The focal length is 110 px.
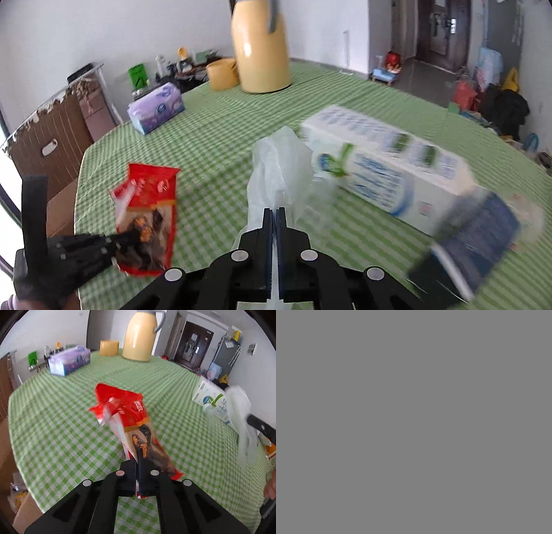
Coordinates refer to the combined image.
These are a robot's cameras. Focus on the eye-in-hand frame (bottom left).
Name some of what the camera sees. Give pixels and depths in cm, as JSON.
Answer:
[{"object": "green-checked desk", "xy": [60, 416], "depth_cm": 15.5}, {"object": "crumpled red snack wrapper", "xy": [127, 413], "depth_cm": 10.6}]

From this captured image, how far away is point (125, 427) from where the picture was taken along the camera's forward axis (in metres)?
0.10

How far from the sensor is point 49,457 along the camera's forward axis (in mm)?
108

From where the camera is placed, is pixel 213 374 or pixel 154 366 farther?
pixel 213 374

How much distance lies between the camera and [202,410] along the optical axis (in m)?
0.25

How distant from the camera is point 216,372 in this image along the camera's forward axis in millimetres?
1666

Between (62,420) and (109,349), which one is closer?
(62,420)

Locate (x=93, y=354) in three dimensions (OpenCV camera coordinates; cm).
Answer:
(-21.3, -35.0, 40.6)

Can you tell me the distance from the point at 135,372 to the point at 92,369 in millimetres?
143

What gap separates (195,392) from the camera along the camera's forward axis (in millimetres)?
253

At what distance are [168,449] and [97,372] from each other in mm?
286

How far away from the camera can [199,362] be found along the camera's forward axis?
3238mm

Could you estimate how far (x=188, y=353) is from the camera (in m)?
3.25

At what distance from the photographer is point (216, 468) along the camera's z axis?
0.475 feet

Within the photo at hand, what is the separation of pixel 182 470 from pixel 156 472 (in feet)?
0.28

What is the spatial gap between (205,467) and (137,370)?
0.34 meters

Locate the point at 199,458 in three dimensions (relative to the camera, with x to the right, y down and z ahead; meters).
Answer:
(0.108, 0.057, 0.154)

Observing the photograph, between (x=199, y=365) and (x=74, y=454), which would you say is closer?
(x=74, y=454)
